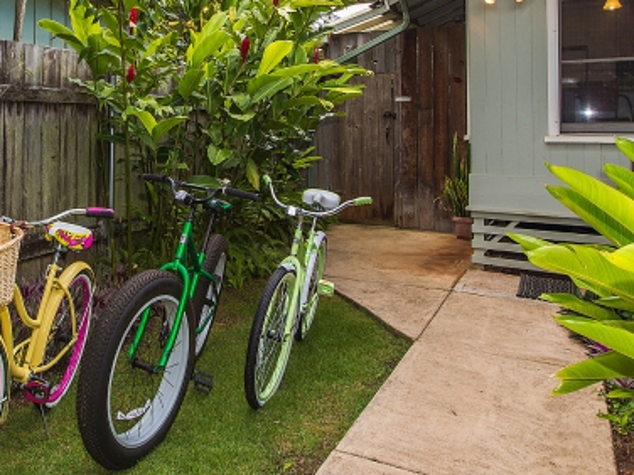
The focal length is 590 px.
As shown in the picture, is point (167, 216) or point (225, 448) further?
point (167, 216)

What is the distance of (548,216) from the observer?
16.3 ft

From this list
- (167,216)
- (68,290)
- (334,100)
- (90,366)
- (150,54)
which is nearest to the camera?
(90,366)

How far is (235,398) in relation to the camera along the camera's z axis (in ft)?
9.38

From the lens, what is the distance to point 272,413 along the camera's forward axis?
275cm

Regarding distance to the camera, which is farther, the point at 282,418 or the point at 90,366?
the point at 282,418

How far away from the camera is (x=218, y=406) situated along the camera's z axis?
9.07 feet

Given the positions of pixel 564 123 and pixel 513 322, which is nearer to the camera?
pixel 513 322

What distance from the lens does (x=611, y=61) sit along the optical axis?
4.79 meters

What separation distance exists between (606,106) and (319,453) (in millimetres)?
3716

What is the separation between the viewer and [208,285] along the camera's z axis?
275 cm

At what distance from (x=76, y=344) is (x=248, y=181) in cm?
164

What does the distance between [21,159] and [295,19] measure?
1.98m

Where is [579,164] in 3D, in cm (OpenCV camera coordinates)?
(191, -60, 487)

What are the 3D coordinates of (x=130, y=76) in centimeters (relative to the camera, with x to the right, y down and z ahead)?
(-103, -89, 305)

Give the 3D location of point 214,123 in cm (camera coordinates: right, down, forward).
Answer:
(-62, -69, 344)

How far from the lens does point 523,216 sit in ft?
16.5

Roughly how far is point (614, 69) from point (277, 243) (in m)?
2.87

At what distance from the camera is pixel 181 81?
3085 millimetres

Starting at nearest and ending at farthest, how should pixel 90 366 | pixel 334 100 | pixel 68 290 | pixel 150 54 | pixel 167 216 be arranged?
pixel 90 366 < pixel 68 290 < pixel 150 54 < pixel 167 216 < pixel 334 100

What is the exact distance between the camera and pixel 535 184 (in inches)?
196

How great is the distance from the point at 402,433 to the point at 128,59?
2232 millimetres

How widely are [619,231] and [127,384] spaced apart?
1.69 m
